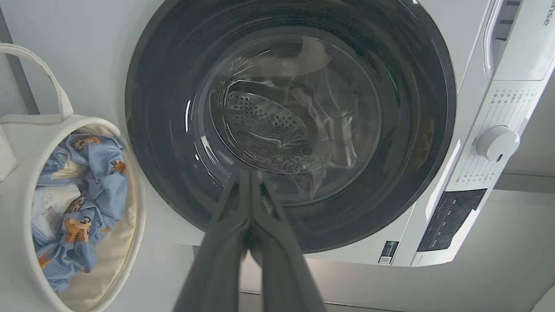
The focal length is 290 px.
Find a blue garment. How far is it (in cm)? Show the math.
Pixel: (67, 258)
Edges: (74, 275), (86, 134)
Size in the image = sqrt((86 - 74)^2 + (275 - 134)^2) = 142 px
Physical size: about 20.9 cm
Depth = focal length * physical size / size in the image = 290 * 20.9 / 142 = 42.7 cm
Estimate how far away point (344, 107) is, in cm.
46.8
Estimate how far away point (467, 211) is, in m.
0.531
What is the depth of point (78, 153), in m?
0.423
